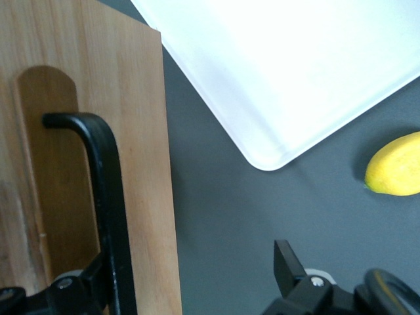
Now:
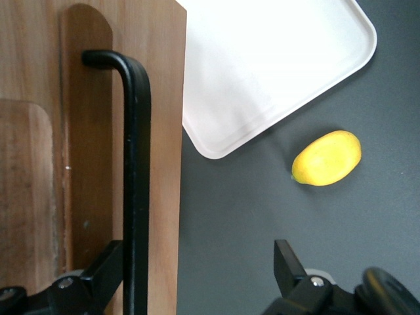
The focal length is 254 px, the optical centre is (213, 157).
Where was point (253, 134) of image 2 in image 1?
[314, 141]
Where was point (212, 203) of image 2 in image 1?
[270, 216]
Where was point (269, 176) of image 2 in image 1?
[334, 185]
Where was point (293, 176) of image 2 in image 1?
[367, 186]
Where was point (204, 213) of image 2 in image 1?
[261, 227]
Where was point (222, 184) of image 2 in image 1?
[280, 196]
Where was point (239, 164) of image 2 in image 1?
[298, 174]
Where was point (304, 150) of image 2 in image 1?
[381, 157]
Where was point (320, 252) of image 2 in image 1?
[399, 263]
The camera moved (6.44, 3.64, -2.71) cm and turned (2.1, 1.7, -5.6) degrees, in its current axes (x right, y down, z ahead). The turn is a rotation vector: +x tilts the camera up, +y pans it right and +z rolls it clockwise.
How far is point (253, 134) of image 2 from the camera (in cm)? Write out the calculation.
Same point in image 1: (314, 141)
Lens distortion: small
With the camera's turn undone = (314, 141) rotated by (-2.1, -1.7, 5.6) degrees = (306, 160)
Parallax in x = 306 - 253 = 53 px
Pixels from centre = 306 - 213 = 93 px
Depth = (focal length * move right - pixels from centre * move ahead) / parallax = (254 * 6.44 - 93 * (-2.71)) / 53 = (1635.76 - (-252.03)) / 53 = 1887.79 / 53 = 35.6 cm
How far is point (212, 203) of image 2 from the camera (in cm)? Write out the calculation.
Same point in image 1: (270, 216)
Lens distortion: small
With the camera's turn undone = (270, 216) rotated by (-2.1, -1.7, 5.6) degrees = (256, 230)
Parallax in x = 256 - 212 = 44 px
Pixels from centre = 256 - 213 = 43 px
Depth = (focal length * move right - pixels from centre * move ahead) / parallax = (254 * 6.44 - 43 * (-2.71)) / 44 = (1635.76 - (-116.53)) / 44 = 1752.29 / 44 = 39.8 cm
